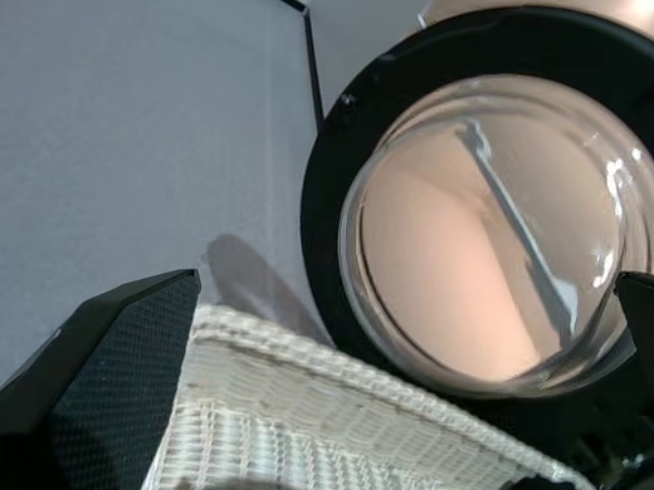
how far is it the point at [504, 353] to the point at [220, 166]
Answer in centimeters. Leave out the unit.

72.3

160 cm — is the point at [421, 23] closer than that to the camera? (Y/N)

Y

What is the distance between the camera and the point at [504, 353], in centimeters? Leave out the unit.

44.4

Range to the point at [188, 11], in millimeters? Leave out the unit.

1306

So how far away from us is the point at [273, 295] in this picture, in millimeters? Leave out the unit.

869

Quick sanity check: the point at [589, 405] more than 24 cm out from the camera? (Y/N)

Y

